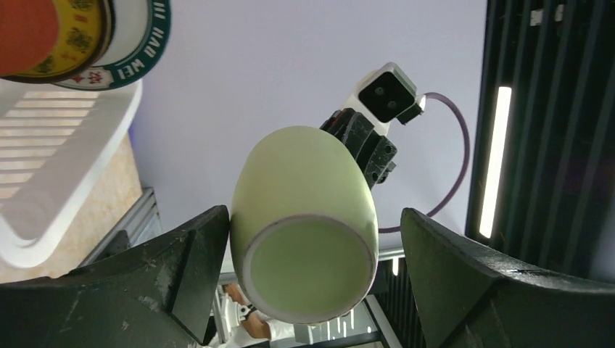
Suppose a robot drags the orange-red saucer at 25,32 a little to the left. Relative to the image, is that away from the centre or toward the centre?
away from the centre
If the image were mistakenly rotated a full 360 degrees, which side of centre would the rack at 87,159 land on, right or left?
left
